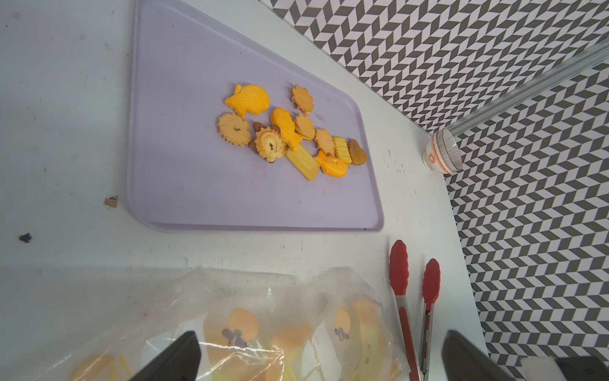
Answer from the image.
Does the spot at pixel (x=151, y=154) or the spot at pixel (x=288, y=288) sit farther from the camera? the spot at pixel (x=288, y=288)
Find the depth of the spot at pixel (x=149, y=312). Report lengths in centimeters. No need to be exact. Spell it out. twenty centimetres
distance from camera to the spot at pixel (x=35, y=213)? Report lengths in centimeters. No need to be exact. Spell it out. eighteen centimetres
Does the spot at pixel (x=119, y=165) appear deeper in the image than the spot at pixel (x=396, y=29)? Return a boolean. false
So how far is the spot at pixel (x=288, y=288) from the spot at pixel (x=119, y=165)? Report lengths in centimeters. No need to be exact. Spell it out. twenty-two centimetres
